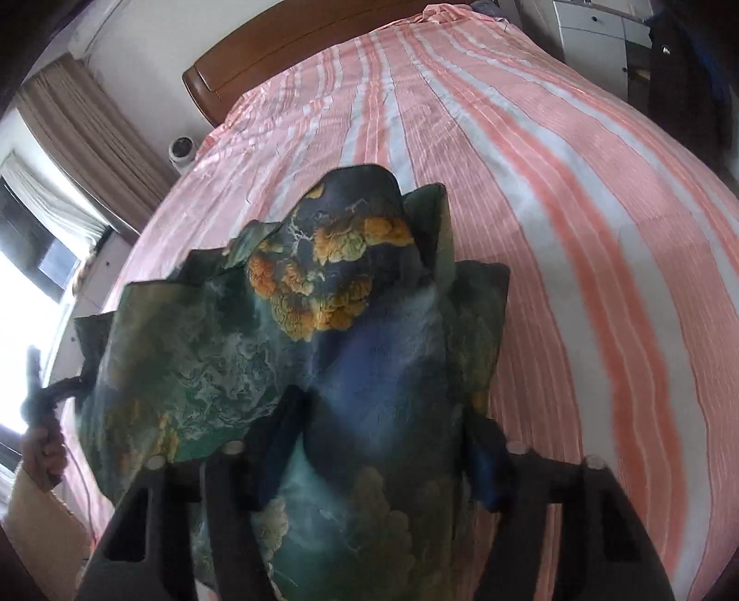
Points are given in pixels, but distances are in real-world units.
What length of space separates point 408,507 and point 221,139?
1472mm

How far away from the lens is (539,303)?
6.33 inches

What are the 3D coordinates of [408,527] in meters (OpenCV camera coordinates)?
(0.012, 0.068, 0.075)

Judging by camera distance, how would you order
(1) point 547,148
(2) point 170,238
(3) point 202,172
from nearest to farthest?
(1) point 547,148, (2) point 170,238, (3) point 202,172

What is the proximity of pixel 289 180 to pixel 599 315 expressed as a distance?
0.444 m

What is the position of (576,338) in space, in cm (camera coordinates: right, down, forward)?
(12.2, 1.2, 14.0)

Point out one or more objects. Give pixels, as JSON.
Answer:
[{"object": "wooden headboard", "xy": [287, 41]}, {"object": "window", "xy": [31, 323]}]

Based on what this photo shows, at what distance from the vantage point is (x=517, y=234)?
0.193 metres

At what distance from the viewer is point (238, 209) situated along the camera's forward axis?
0.428m

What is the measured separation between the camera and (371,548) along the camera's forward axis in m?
0.070

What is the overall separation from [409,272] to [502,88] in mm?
501

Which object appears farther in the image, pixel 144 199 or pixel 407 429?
pixel 144 199

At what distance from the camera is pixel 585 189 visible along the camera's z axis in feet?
0.595

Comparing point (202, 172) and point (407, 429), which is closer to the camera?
point (407, 429)

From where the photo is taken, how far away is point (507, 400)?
14.2 cm

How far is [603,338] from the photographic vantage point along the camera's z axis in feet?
0.430

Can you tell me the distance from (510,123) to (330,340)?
36.9 centimetres

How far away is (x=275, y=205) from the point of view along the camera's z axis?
375mm
